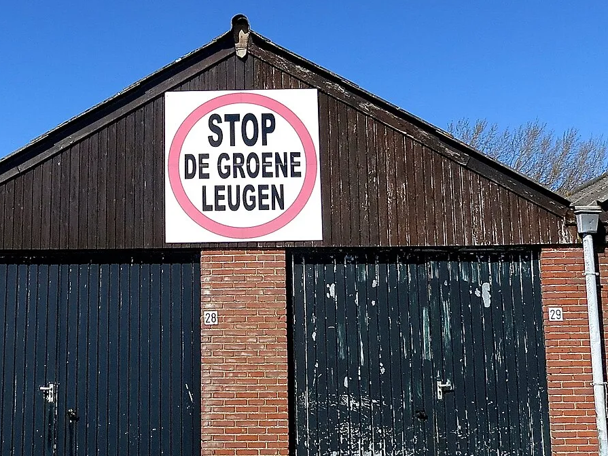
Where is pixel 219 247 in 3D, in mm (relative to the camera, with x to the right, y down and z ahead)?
(-1020, 224, 9797)

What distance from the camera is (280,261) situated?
9813mm

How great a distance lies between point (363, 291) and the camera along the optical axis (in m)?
10.0

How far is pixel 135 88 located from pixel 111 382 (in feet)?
11.5

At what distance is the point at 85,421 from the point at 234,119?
3.97 metres

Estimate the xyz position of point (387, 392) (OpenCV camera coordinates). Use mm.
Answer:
(943, 1903, 9896)

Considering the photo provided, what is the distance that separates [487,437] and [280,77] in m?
4.86

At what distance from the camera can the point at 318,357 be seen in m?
9.85

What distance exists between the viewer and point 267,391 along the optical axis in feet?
31.4

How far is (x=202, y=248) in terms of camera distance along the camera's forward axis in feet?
32.1

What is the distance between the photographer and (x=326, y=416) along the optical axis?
977 centimetres

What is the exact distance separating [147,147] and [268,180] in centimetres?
152

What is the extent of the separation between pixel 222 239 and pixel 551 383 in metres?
4.14

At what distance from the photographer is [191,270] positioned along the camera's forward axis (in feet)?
32.2

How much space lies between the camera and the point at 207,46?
32.7 ft

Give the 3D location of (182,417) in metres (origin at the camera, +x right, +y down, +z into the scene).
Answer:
(-1.42, 2.19, 9.58)

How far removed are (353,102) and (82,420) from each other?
497 cm

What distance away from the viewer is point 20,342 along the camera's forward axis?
953 centimetres
